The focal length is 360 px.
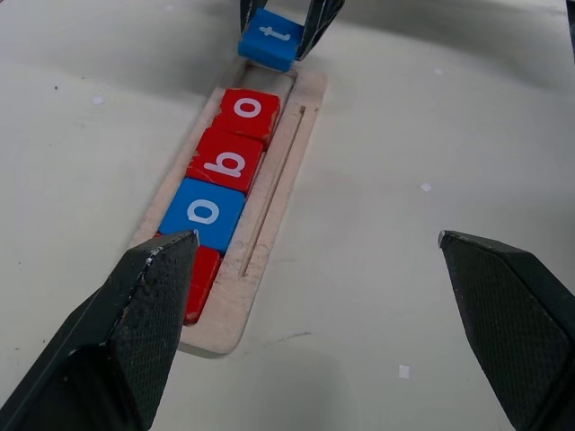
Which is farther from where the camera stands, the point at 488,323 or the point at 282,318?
the point at 282,318

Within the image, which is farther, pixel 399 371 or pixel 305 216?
pixel 305 216

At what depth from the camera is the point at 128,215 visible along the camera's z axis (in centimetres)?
16.0

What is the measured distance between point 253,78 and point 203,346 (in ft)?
0.49

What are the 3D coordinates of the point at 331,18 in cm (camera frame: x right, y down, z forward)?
(2.3, -10.6, 18.9)

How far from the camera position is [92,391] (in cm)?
5.7

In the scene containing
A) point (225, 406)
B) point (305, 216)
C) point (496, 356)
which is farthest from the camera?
point (305, 216)

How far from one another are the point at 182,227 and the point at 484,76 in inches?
8.10

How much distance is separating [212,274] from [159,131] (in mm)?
85

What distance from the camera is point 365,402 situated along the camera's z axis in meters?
0.13

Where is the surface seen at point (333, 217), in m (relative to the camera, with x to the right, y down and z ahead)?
(0.021, 0.000, 0.166)

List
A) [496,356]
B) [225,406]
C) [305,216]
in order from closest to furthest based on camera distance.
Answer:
[496,356] → [225,406] → [305,216]

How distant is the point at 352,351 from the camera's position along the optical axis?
0.14 meters

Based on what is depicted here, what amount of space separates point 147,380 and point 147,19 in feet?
0.75

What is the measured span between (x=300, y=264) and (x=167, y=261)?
0.08 meters

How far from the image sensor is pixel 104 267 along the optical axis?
0.15 metres

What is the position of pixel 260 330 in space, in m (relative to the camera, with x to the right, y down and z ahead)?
(-0.011, 0.045, 0.140)

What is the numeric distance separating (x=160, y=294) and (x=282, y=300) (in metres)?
0.08

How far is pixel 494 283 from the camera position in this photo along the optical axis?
0.08m

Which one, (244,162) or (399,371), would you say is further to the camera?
(244,162)

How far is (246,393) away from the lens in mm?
130

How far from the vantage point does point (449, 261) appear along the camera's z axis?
9.7cm

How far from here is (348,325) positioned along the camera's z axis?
0.14 meters
